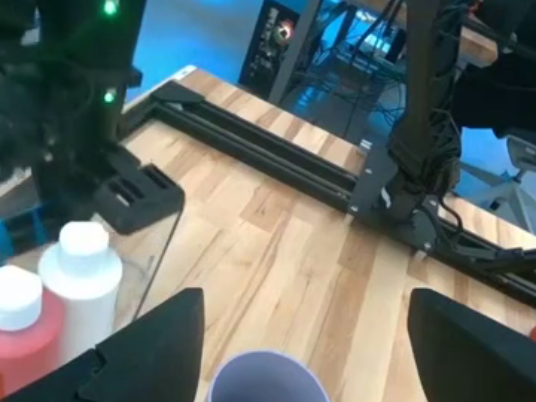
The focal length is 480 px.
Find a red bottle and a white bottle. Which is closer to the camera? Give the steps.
Red bottle: pixel (12, 317), depth ≈ 23.5 cm
White bottle: pixel (79, 265), depth ≈ 27.6 cm
Depths: 23.5 < 27.6
Closer to the camera: red bottle
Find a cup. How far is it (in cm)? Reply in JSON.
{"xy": [264, 393], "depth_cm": 32.1}
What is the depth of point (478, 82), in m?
1.722
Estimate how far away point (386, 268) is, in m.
0.606
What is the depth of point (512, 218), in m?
2.373
